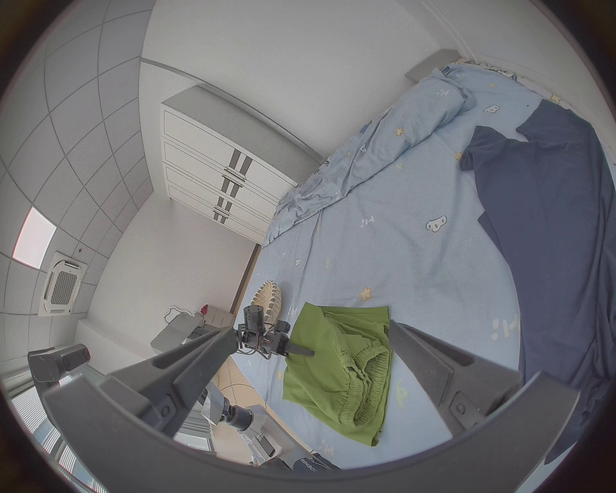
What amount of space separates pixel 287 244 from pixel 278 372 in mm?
700

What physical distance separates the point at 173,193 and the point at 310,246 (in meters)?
2.49

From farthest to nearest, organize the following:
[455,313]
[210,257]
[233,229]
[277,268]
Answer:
[210,257]
[233,229]
[277,268]
[455,313]

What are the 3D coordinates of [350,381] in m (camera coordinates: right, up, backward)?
(0.087, -0.271, -0.276)

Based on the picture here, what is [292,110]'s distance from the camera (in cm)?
129.9

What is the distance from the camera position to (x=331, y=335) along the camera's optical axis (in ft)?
1.11

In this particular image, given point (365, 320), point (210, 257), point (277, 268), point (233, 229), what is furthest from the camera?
point (210, 257)

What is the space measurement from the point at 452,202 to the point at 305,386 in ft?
1.72

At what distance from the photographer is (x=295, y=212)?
3.432ft

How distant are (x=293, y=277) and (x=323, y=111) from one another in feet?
4.83

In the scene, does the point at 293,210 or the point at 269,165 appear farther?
the point at 269,165

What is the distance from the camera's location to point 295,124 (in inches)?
56.25

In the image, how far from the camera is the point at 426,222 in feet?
1.10

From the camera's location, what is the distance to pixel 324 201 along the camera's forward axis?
2.708ft

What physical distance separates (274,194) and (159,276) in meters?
3.08

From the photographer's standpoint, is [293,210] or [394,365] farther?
[293,210]

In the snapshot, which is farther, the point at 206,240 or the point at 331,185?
the point at 206,240

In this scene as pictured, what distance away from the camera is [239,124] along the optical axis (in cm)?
126.2

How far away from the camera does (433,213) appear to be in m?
0.33

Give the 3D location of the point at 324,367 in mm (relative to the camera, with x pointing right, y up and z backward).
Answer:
(39, -276, -330)

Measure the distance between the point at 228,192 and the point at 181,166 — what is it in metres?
0.66

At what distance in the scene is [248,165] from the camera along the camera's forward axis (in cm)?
138.0

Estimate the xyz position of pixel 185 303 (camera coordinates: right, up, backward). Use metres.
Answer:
(-2.472, -1.146, -2.832)
